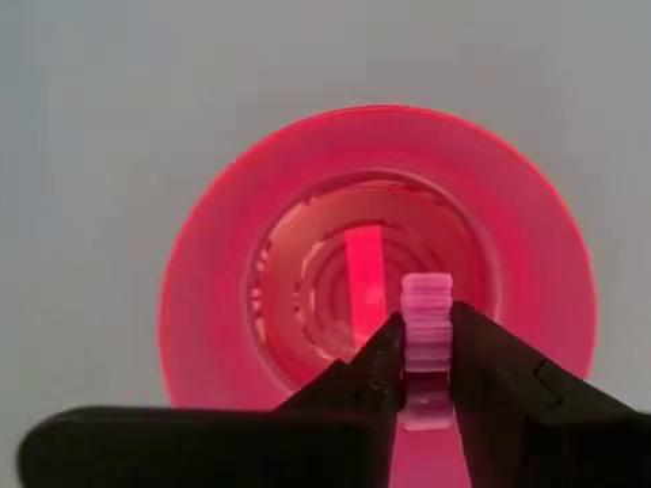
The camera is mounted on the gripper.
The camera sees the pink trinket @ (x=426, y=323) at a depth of 92 mm.
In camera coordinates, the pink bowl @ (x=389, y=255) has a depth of 156 mm.
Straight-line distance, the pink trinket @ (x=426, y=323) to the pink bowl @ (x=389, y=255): 65 mm.
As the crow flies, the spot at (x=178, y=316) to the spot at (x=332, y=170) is 64 mm.
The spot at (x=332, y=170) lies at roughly 143 mm from the camera.
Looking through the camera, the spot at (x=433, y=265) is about 156 mm away.
